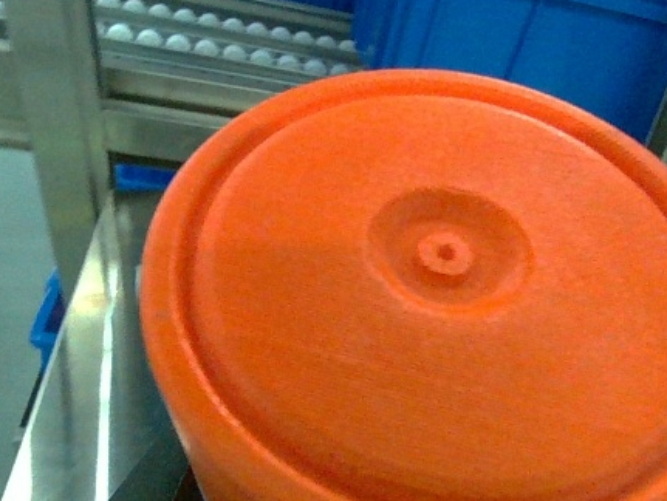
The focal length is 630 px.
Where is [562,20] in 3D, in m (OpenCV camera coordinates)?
(0.236, -0.238, 0.655)

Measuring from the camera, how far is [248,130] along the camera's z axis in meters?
0.065

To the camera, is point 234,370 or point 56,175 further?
point 56,175

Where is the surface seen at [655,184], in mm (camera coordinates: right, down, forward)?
(33, -7, 65)

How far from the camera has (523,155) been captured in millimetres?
65

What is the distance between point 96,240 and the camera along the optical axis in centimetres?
50.9

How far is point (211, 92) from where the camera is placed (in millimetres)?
613

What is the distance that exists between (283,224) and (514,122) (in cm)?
2.7

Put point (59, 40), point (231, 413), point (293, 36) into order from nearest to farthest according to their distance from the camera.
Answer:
point (231, 413) → point (59, 40) → point (293, 36)

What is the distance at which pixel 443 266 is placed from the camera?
6.1 centimetres

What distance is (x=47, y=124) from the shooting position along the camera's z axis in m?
0.543

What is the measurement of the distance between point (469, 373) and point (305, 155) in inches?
1.06

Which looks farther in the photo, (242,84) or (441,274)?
(242,84)

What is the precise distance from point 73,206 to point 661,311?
60.3cm

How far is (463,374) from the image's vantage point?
0.060 meters

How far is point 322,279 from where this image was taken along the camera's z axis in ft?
0.201

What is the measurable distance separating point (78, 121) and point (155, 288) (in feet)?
1.777

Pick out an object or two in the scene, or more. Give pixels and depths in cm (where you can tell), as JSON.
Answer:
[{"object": "steel table", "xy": [71, 426]}, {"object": "orange lampshade", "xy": [457, 303], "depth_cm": 6.1}]
